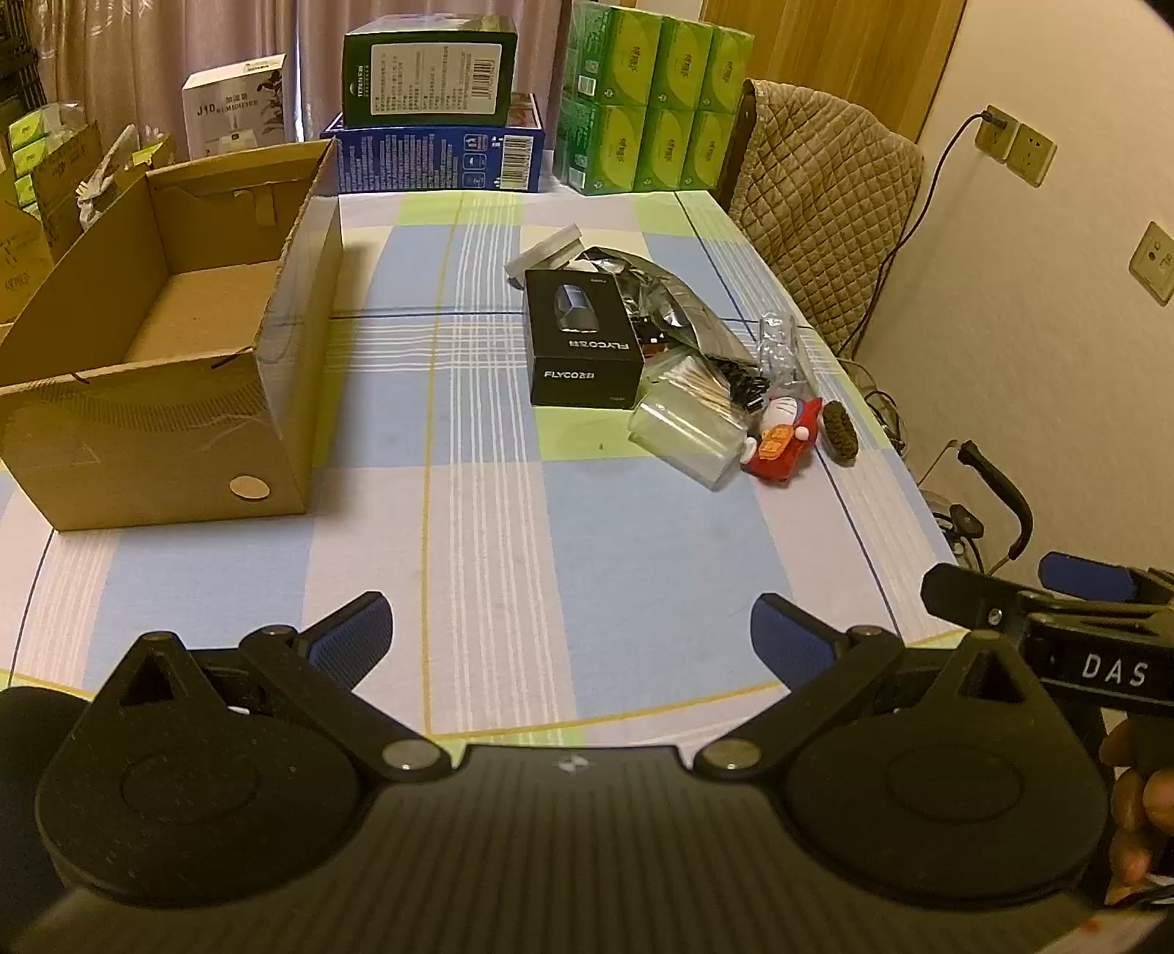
**Question:** To slide the toy toward the centre of the photo, which side of it should you push on, left or right?
a. right
b. left
**Answer:** a

**Question:** Pushed sideways the short way to the frame's border, which border does the toy hit, right or left?
a. left
b. right
**Answer:** b

